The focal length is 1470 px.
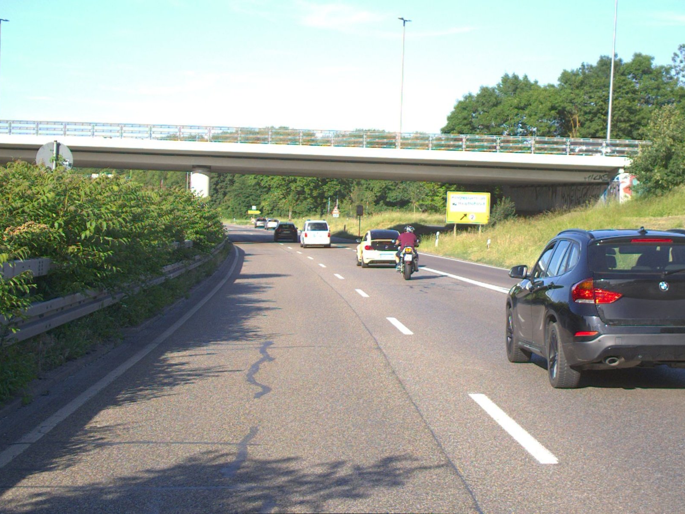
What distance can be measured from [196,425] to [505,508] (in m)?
3.95

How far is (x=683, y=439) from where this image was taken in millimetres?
10803

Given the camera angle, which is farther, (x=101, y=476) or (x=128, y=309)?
(x=128, y=309)

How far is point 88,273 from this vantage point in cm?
1665

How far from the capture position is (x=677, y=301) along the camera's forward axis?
12632 millimetres

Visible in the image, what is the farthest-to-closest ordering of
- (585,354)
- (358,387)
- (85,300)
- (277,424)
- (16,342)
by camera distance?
(85,300), (358,387), (585,354), (16,342), (277,424)

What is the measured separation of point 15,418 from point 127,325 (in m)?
7.46

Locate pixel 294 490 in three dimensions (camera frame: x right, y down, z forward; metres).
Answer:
(-0.28, 1.36, 8.62)

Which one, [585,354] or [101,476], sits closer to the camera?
[101,476]

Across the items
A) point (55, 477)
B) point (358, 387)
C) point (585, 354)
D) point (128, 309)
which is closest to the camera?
point (55, 477)

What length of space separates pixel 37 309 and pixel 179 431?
1.88 metres

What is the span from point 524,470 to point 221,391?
4935 mm

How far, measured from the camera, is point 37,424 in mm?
11531

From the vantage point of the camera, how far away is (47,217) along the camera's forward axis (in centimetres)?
1658

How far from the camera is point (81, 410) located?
12.3m

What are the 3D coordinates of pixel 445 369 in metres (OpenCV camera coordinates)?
(1.13, 1.23, 16.14)

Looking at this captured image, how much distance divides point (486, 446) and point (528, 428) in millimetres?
1049

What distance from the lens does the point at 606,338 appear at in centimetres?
1259

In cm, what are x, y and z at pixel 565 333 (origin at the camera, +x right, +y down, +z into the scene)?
(219, 74, 1438)

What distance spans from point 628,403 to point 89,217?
22.2 feet

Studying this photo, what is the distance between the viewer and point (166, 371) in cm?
1582

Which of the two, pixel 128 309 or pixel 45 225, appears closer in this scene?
pixel 45 225

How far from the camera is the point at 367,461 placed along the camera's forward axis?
9787mm
